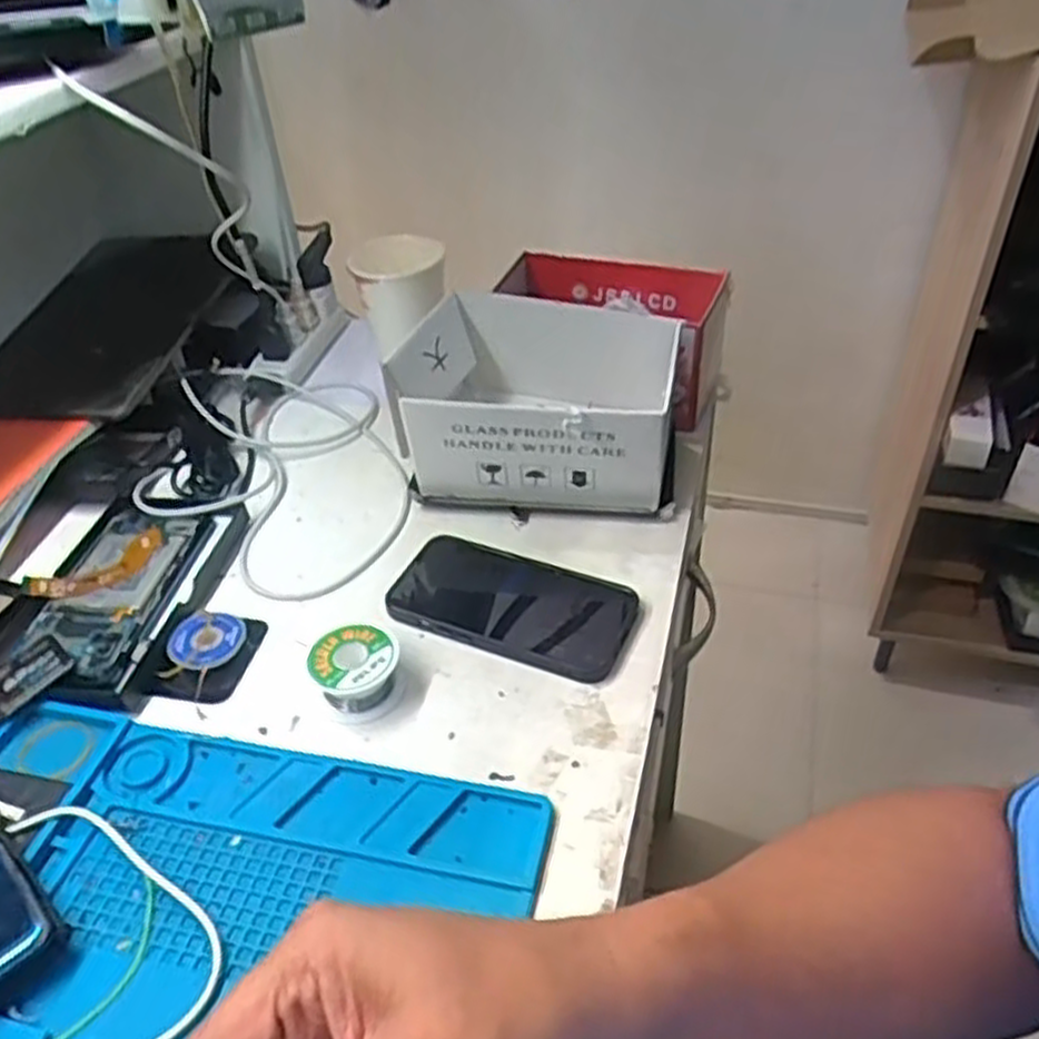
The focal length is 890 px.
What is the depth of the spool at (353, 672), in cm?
50.9
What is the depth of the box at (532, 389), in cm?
63.8
